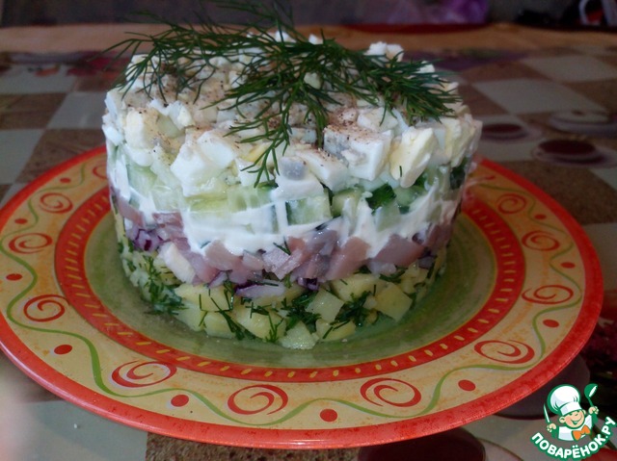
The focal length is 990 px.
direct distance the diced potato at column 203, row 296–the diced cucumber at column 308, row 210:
44 millimeters
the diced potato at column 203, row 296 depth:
290 millimeters
